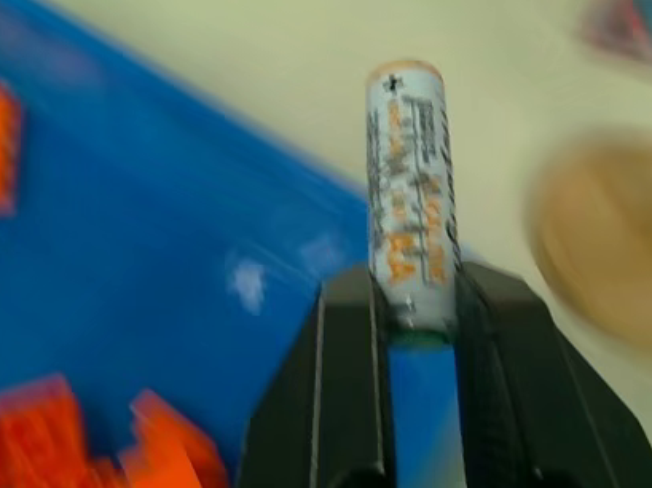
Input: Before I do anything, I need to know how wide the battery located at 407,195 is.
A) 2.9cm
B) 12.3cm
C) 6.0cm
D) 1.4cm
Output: D)
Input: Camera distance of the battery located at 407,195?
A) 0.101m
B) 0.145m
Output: A)
